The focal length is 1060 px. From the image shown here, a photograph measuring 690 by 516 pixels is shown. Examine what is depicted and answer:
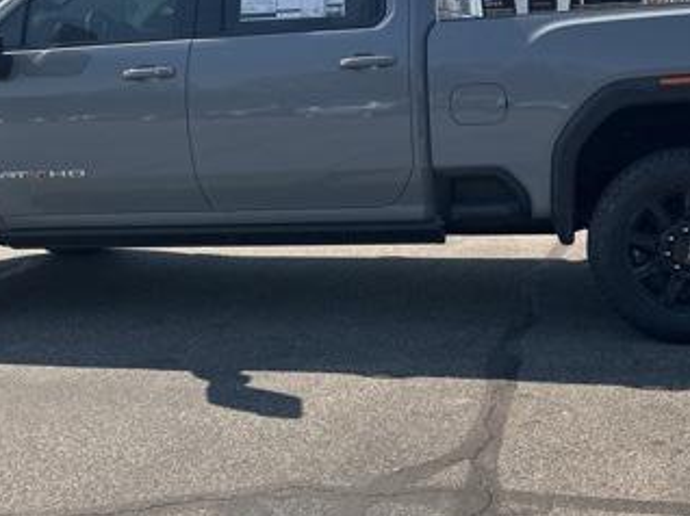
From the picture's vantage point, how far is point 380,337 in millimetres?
5472

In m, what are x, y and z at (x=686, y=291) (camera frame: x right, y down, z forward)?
(1.61, 0.16, 4.97)

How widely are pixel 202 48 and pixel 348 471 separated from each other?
243 centimetres

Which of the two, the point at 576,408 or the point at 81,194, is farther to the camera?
the point at 81,194

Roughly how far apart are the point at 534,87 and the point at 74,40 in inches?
94.6

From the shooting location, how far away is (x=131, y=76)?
211 inches

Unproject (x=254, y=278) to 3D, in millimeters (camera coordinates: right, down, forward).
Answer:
(-584, 130, 6975)

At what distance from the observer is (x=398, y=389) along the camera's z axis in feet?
15.3

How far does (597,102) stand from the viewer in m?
4.79

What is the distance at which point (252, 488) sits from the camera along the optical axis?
12.3 ft

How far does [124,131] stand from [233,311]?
1284mm

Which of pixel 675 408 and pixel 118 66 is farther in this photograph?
pixel 118 66

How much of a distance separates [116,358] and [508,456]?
229 cm

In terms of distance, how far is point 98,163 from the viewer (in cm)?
553

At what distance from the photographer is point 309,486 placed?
373 cm

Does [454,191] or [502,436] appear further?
[454,191]

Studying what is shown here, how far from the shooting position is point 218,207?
5502mm

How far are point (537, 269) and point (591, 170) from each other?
1539 mm

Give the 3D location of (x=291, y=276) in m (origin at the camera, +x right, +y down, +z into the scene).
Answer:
(-0.34, 0.12, 6.98)

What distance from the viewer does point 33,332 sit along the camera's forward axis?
5914mm

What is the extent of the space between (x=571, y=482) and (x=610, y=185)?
5.94ft
